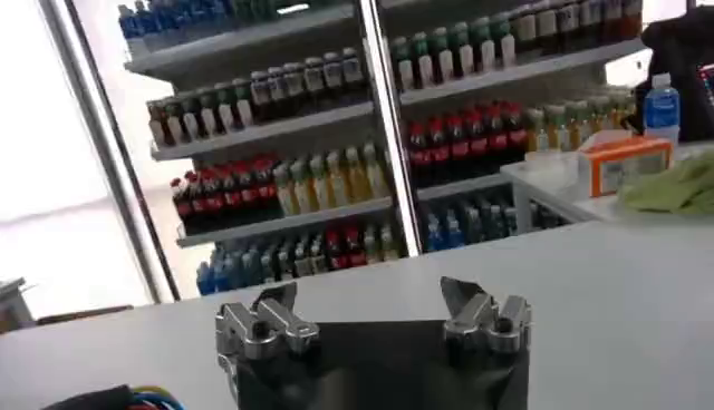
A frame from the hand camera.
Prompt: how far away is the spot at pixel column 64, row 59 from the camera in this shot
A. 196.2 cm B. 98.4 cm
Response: A. 196.2 cm

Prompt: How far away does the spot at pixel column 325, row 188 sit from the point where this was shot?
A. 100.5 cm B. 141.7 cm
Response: B. 141.7 cm

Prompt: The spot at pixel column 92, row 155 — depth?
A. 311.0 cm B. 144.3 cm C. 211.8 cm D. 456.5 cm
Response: C. 211.8 cm

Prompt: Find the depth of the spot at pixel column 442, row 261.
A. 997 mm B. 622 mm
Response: B. 622 mm

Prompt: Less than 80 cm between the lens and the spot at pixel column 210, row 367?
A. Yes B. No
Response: A. Yes

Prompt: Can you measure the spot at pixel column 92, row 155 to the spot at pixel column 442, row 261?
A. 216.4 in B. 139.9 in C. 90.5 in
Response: C. 90.5 in

